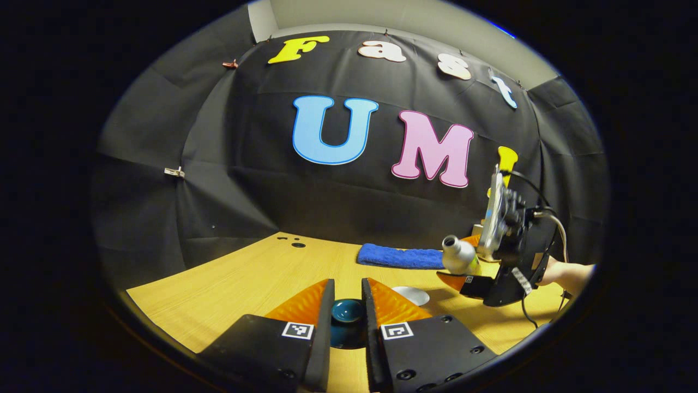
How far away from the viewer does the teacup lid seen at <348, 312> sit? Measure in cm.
10.5 centimetres
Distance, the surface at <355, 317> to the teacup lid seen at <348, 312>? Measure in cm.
0.8 centimetres
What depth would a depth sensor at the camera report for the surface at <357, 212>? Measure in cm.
72.7 centimetres
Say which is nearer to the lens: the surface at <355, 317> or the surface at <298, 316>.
the surface at <298, 316>
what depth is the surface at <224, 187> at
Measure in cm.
58.9 centimetres
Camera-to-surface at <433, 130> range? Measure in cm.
65.1 centimetres
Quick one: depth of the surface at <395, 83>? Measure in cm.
62.1 centimetres
